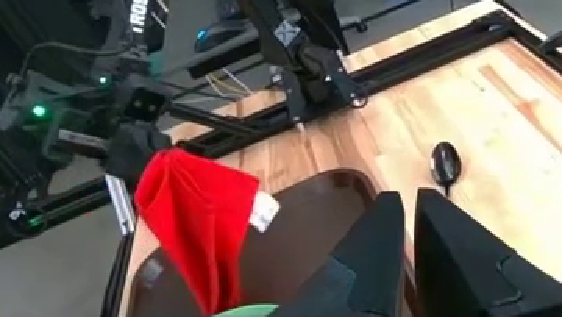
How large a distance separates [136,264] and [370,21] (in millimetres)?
2663

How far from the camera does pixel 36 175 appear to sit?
3301 mm

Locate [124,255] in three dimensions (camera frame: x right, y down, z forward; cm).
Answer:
(-23.8, 14.8, 83.9)

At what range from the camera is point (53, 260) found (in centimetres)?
264.9

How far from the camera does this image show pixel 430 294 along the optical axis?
0.08 metres

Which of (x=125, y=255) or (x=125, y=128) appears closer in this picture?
(x=125, y=128)

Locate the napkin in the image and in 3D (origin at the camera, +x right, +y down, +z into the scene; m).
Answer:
[199,224], at (-0.072, 0.059, 0.482)

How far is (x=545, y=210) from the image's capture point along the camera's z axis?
1.803 ft

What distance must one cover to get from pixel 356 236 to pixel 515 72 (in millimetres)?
796

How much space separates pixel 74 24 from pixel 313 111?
287.1 cm

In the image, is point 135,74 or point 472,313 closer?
point 472,313

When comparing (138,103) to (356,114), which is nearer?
(138,103)

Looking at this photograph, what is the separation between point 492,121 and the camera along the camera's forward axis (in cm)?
70.5

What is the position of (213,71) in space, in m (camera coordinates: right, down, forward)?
(-0.155, -0.209, 1.220)

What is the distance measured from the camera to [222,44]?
121.1cm

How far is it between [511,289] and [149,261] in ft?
2.51

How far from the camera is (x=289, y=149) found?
86.7 centimetres

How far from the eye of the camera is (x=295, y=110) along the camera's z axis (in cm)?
90.0
